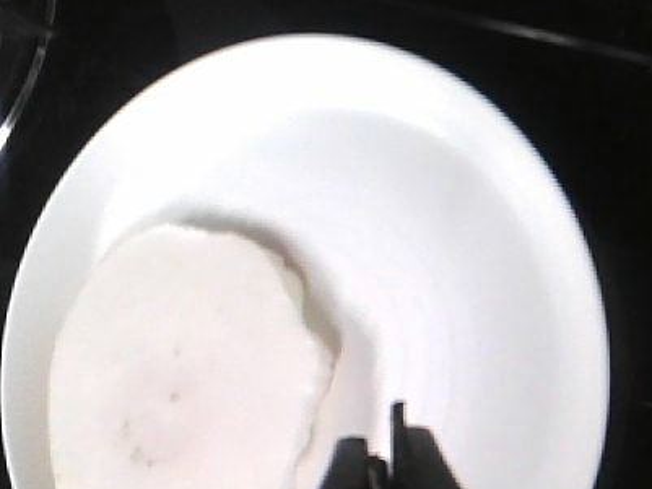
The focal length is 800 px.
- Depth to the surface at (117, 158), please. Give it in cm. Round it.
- 25 cm
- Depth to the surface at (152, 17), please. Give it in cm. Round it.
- 28 cm
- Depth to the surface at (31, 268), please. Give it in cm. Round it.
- 26 cm
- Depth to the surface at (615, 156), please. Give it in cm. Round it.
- 20 cm
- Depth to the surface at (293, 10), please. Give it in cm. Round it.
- 25 cm
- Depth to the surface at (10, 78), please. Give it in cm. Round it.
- 29 cm
